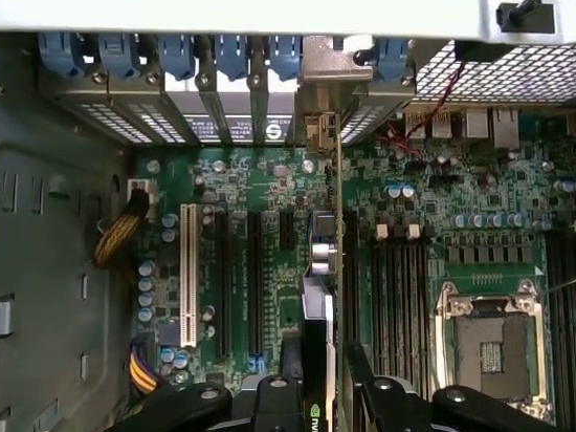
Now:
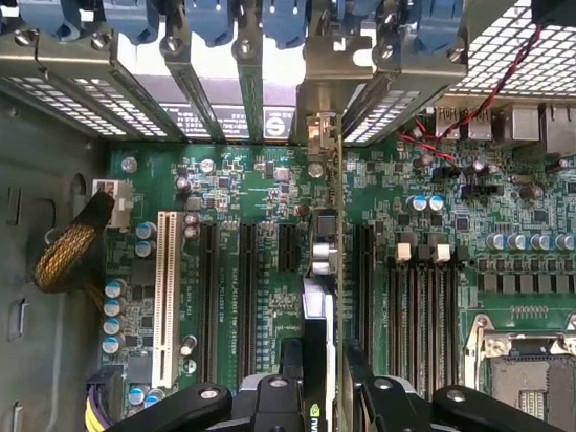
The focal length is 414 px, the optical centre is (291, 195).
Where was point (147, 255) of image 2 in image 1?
[171, 240]
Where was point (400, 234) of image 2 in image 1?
[379, 217]
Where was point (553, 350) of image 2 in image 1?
[507, 309]
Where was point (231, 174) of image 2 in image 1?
[239, 172]
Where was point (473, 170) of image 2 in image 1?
[438, 163]
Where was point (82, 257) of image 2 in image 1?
[129, 239]
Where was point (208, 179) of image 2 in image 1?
[220, 177]
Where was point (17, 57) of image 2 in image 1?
[94, 91]
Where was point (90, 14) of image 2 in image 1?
[144, 59]
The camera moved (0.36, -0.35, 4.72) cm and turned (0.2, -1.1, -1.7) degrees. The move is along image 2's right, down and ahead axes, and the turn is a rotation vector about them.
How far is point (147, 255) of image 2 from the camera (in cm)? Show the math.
Same point in image 1: (171, 240)
Lens distortion: small
Corrected for the turn = (171, 240) rotated by (-0.2, 1.1, 1.7) degrees = (178, 238)
Shift in x = 178 − 147 = 31 px
Pixels from centre = 178 − 291 = -113 px
Depth = (focal length × move right − pixels from centre × move ahead) ÷ shift = (414 × 0.36 − (-113) × 4.72) ÷ 31 = (149.04 − (-533.36)) ÷ 31 = 682.4 ÷ 31 = 22.0 cm
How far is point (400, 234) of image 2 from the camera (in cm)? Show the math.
Same point in image 1: (379, 217)
Lens distortion: small
Corrected for the turn = (379, 217) rotated by (-0.2, 1.1, 1.7) degrees = (387, 221)
Shift in x = 387 − 400 = -13 px
Pixels from centre = 387 − 291 = 96 px
Depth = (focal length × move right − pixels from centre × move ahead) ÷ shift = (414 × 0.36 − 96 × 4.72) ÷ (-13) = (149.04 − 453.12) ÷ (-13) = -304.08 ÷ (-13) = 23.4 cm
